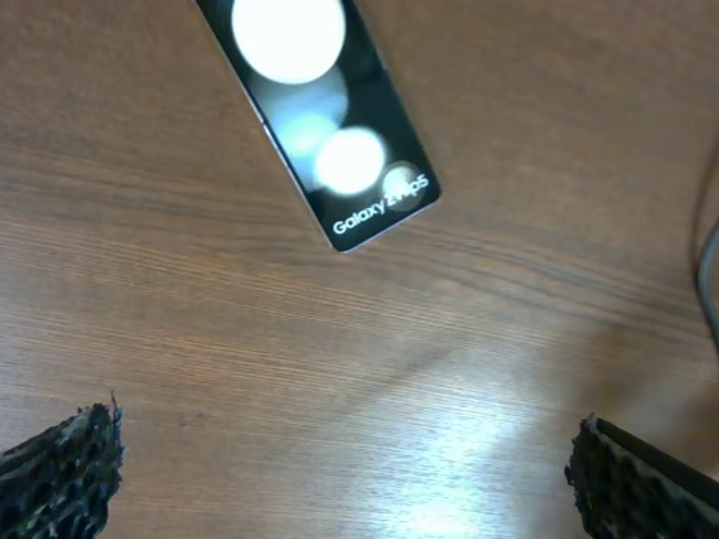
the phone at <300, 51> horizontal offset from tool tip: 28 mm left
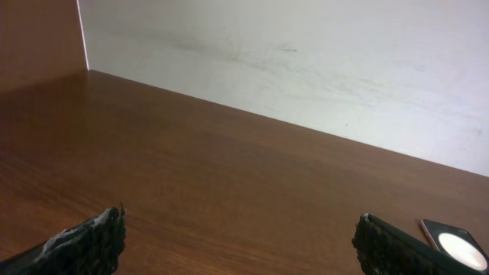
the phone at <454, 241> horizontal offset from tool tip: 306 mm right
